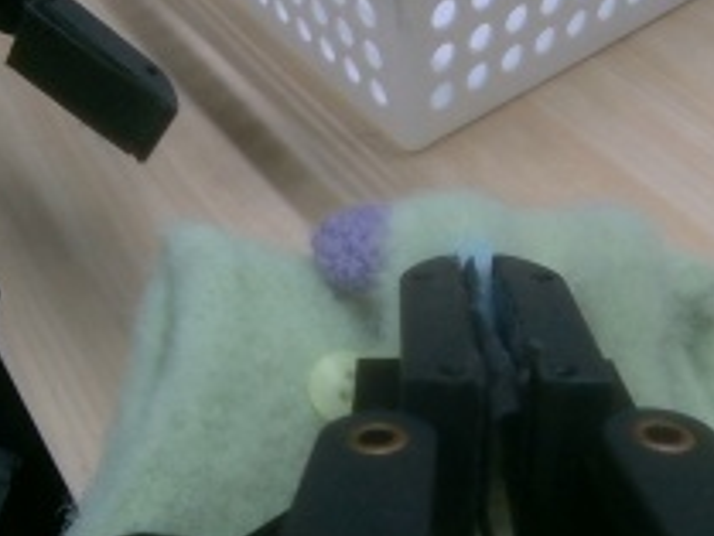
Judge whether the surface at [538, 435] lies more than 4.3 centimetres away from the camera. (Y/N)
Y

